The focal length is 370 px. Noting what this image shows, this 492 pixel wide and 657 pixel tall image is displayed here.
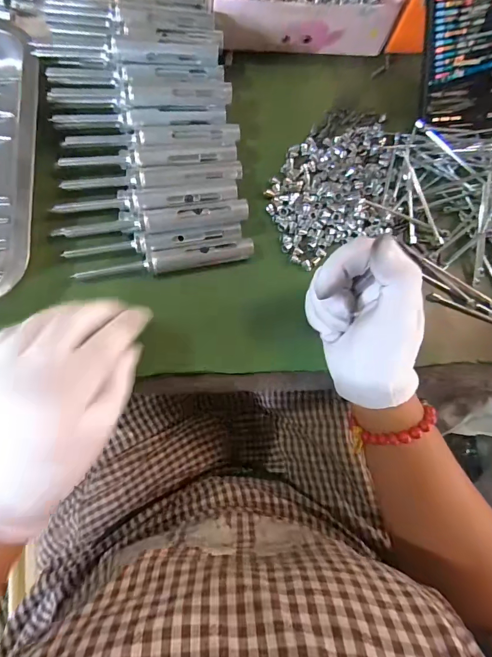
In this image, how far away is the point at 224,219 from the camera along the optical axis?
299mm

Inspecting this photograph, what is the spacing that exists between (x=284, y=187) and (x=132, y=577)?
30.6 cm

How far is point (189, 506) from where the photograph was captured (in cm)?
36.7

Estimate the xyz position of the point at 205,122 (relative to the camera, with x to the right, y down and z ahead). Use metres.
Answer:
(-0.036, -0.179, 0.308)

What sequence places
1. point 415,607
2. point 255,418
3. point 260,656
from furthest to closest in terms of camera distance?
point 255,418
point 415,607
point 260,656

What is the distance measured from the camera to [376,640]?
0.564ft

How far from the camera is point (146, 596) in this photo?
20.1 cm

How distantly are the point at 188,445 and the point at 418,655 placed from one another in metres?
0.29

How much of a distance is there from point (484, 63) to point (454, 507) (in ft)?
1.25

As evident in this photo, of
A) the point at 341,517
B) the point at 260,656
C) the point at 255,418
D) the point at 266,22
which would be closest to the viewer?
the point at 260,656

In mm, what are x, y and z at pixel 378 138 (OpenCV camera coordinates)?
(126, -181, 342)

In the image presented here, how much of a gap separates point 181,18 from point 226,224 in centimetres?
19.2

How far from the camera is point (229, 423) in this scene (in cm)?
46.6

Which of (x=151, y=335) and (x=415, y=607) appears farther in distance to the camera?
(x=151, y=335)

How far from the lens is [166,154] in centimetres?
29.7

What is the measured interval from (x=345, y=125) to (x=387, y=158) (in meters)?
0.05

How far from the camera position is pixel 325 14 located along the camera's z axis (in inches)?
12.43

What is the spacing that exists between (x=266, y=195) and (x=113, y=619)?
0.31m

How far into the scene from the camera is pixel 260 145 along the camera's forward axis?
1.147 ft

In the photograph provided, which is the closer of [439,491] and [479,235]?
[439,491]

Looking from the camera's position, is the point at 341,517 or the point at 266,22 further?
the point at 341,517

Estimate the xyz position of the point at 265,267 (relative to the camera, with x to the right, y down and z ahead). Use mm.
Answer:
(17, -55, 322)

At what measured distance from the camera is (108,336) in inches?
9.41
